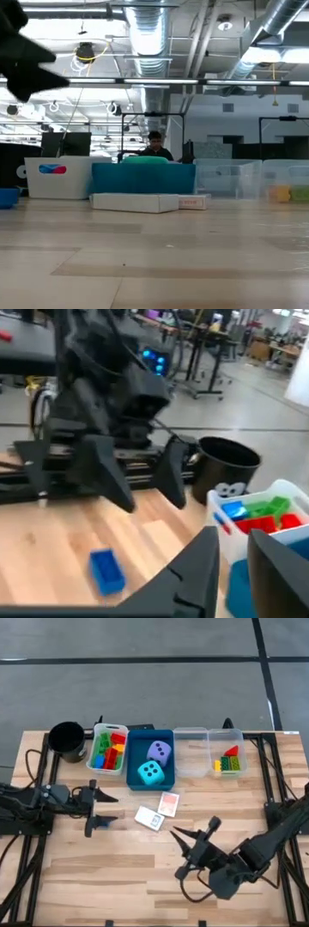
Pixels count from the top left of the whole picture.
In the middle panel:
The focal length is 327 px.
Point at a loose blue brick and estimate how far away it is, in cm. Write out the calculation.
Location: (106, 569)
Edges: (90, 576), (121, 566)
Span in the image = √((121 - 90)² + (576 - 566)²) = 33 px
Physical span ≈ 4.3 cm
Depth = focal length × physical span / span in the image = 327 × 4.3 / 33 = 42.6 cm
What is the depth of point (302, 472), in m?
3.55
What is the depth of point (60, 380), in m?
0.43
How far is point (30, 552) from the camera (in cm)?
46.1
